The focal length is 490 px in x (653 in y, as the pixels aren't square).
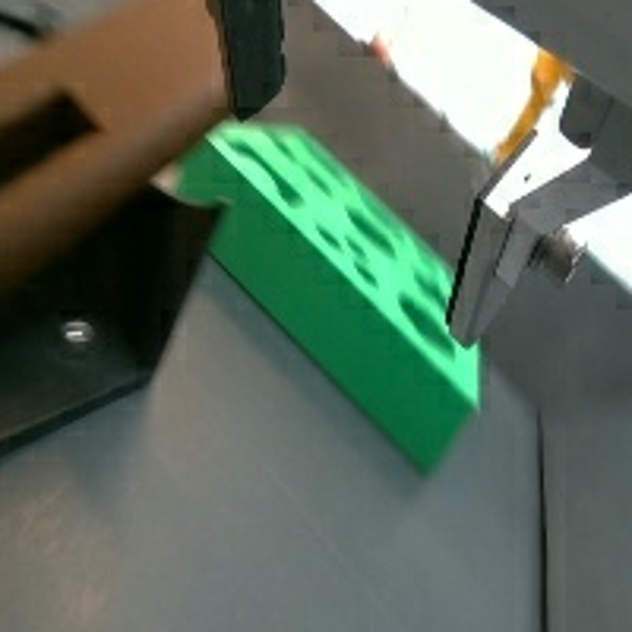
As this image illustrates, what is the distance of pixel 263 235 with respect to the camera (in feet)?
1.07

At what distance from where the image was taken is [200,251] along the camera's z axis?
0.669 ft

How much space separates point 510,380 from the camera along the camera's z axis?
55.8 cm

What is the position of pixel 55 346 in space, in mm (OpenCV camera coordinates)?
(-104, 9, 199)

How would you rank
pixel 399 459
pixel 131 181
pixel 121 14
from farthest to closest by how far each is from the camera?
1. pixel 399 459
2. pixel 121 14
3. pixel 131 181

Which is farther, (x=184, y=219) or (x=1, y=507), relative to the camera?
(x=184, y=219)

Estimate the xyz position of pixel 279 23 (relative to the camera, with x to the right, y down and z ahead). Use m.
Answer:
(-0.011, -0.068, 0.150)

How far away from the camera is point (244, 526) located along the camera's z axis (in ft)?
0.68

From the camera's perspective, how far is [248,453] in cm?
23.7

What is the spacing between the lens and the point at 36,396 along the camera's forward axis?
0.18m

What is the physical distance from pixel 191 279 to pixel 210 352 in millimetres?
67

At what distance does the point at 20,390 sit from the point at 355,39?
0.54 meters

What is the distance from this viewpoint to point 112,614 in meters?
0.15

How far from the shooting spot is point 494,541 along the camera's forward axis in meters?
0.32

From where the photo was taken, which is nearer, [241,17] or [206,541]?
[241,17]

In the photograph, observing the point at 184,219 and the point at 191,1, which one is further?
the point at 191,1

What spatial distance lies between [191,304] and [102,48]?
0.12 metres

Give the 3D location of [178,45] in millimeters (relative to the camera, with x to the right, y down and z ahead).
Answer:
(-61, -90, 215)

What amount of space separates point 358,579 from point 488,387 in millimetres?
329

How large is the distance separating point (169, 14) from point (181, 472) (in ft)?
0.50

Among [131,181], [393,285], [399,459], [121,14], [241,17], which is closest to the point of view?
[241,17]

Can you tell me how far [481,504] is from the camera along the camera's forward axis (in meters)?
0.34

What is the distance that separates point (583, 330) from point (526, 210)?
1.658 feet
